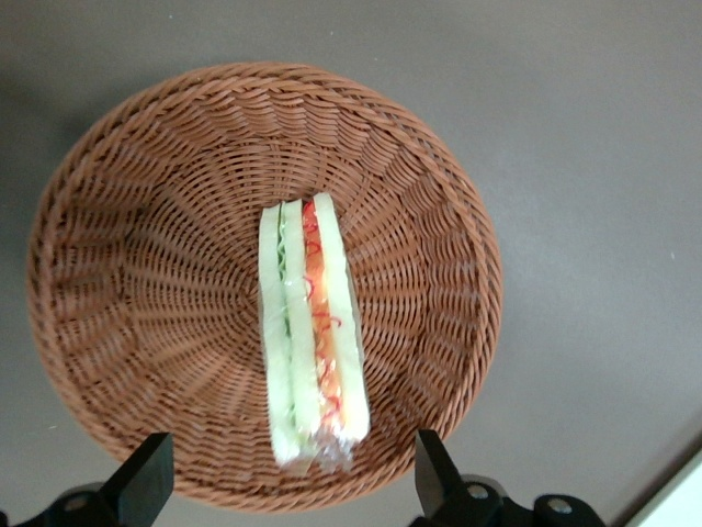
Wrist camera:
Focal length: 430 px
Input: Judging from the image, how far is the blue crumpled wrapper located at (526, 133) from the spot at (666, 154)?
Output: blue crumpled wrapper not found
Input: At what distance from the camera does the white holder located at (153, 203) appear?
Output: white holder not visible
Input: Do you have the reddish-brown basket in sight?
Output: yes
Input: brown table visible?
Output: no
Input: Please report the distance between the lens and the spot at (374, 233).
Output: about 29 cm
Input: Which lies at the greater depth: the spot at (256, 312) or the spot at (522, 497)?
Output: the spot at (522, 497)
